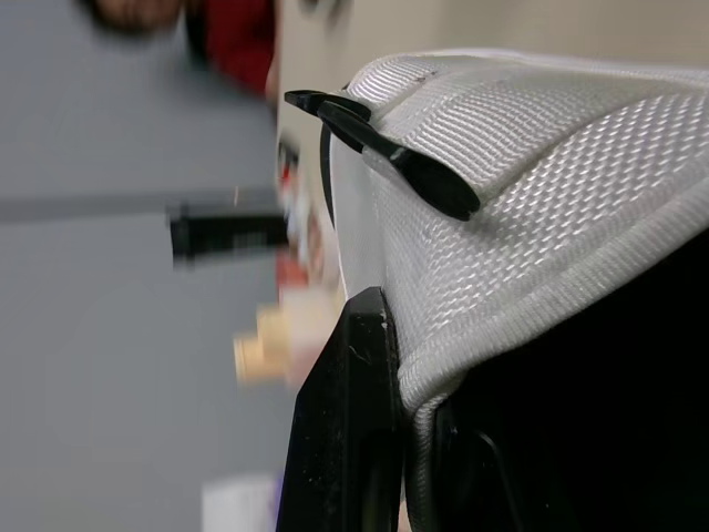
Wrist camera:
What is the distance between the camera and the spot at pixel <421, 508>? Round it. -> about 0.06 metres
I need to know which is nearer the camera, the spot at pixel <513, 149> or the spot at pixel <456, 82>. -> the spot at pixel <513, 149>
Distance of the spot at pixel <305, 334> from the lens? Round it. -> about 0.48 metres
Find the distance between the spot at pixel <453, 172> and the camera. Round it. -> about 0.07 metres
